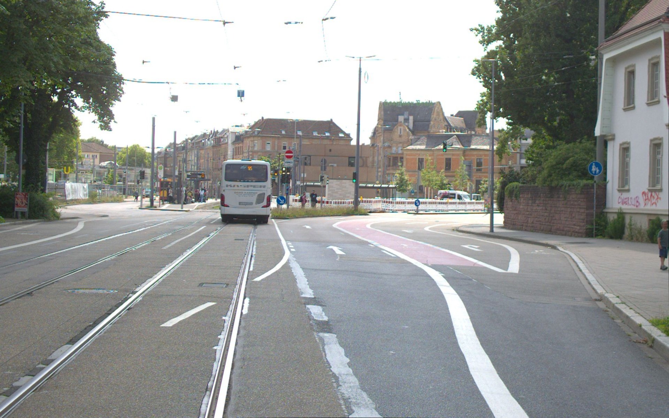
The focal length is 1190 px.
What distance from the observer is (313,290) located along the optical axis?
18.9 metres

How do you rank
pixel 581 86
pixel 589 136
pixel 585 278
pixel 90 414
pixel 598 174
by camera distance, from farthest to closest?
pixel 581 86, pixel 589 136, pixel 598 174, pixel 585 278, pixel 90 414

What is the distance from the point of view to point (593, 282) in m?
25.9

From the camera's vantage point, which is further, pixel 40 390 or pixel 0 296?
pixel 0 296

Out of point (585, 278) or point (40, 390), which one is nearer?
point (40, 390)

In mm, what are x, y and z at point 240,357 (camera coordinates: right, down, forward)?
(-868, 1432, 11277)

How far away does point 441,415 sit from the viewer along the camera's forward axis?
8648 mm

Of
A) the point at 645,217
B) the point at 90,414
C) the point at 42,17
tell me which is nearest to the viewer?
the point at 90,414

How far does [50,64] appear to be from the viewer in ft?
155

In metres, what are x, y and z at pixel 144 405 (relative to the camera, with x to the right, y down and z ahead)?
(-1.35, 1.44, 8.63)

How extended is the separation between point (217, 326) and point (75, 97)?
167 ft

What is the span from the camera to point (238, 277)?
20.8 meters

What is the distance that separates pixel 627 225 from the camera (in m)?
47.9

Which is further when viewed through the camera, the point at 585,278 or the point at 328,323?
the point at 585,278

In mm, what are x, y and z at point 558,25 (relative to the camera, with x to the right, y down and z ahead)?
(11574, -9137, 61180)

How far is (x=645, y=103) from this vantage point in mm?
46978

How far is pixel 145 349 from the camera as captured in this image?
11471 millimetres

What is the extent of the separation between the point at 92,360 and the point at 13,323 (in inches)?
113

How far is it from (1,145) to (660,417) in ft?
142

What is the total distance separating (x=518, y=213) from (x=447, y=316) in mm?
51516

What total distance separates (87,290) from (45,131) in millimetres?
44638

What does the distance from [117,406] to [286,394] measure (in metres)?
1.36

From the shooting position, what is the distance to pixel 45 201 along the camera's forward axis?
59.0 meters
